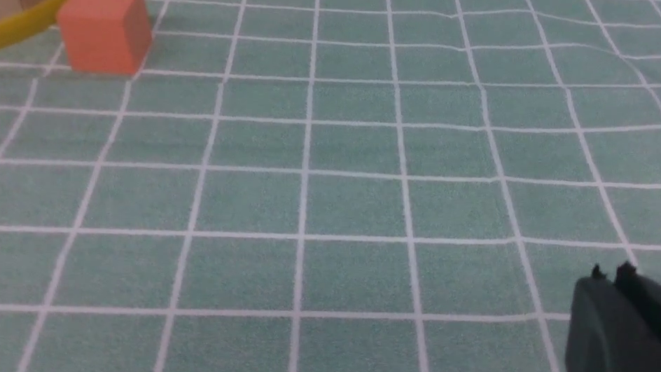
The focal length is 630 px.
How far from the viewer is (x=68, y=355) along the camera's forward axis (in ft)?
0.793

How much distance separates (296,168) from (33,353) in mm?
131

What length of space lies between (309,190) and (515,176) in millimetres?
97

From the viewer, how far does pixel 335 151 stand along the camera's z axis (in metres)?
0.309

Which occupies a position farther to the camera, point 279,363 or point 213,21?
point 213,21

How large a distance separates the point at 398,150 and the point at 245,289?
0.102 metres

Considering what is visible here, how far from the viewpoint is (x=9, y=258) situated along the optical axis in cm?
27.4

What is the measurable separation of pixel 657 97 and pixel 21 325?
32.6cm

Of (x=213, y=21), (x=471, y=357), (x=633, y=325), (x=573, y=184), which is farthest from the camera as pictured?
(x=213, y=21)

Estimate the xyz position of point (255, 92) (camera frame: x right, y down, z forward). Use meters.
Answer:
(-0.041, -0.051, 0.347)

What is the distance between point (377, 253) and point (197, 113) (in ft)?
0.437

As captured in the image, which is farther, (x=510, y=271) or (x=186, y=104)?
(x=186, y=104)

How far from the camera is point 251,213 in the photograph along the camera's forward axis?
285 millimetres

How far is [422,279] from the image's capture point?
255 millimetres

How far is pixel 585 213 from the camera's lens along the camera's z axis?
27.8 cm

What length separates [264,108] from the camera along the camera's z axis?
33.8 cm

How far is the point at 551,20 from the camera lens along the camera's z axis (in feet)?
1.295

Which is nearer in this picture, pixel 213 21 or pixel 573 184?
pixel 573 184

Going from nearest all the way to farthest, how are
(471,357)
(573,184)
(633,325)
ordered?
(633,325) < (471,357) < (573,184)

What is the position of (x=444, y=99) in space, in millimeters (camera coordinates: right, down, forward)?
(60, -45, 329)

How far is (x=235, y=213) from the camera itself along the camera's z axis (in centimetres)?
28.6

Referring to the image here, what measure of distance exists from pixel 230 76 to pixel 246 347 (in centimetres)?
17.4

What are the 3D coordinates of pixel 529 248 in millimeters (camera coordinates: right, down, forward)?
(84, 26, 265)
